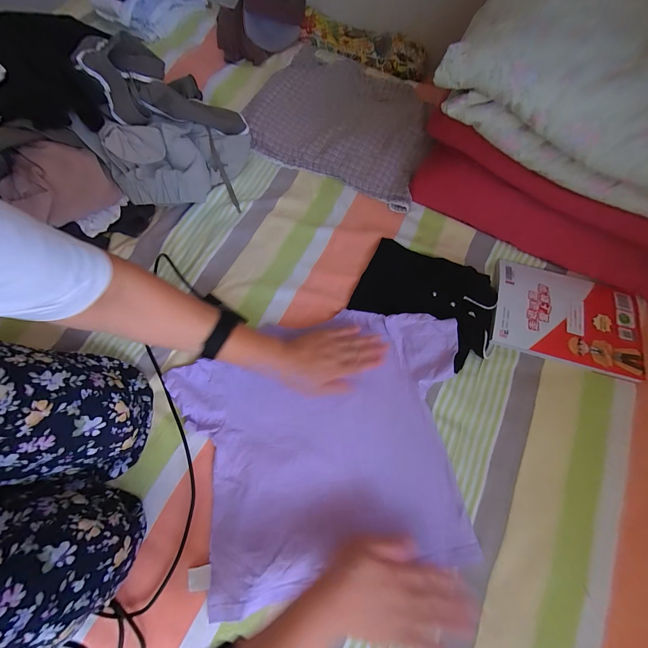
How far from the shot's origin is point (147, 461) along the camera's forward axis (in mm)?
425

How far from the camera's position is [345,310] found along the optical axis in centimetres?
49.5

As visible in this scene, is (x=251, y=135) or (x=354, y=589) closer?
(x=354, y=589)

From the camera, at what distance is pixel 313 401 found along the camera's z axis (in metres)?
0.456

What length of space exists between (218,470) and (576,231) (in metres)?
0.699

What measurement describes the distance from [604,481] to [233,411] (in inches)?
22.33

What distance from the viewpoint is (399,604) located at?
0.310 meters

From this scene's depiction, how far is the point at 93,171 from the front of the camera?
520mm

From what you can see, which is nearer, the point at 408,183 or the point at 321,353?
the point at 321,353

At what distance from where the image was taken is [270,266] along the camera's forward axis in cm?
53.1

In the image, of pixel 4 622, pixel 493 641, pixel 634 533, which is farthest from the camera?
pixel 634 533

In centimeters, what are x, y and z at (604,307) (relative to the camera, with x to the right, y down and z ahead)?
(49.9, -3.0, 50.1)

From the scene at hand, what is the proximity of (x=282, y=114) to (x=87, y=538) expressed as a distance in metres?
0.796

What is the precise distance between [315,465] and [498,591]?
0.289m

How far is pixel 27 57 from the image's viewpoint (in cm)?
47.5

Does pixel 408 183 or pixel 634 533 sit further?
pixel 408 183

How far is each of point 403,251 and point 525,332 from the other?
252 millimetres

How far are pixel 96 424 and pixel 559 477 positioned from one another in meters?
0.650

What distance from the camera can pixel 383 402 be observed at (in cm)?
44.8

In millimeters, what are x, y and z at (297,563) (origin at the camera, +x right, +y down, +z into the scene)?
(-35, 319, 375)

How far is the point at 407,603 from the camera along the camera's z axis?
1.027ft

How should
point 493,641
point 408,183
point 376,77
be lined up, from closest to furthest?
point 493,641, point 408,183, point 376,77

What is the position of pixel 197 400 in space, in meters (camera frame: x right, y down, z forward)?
(-0.200, 0.121, 0.443)
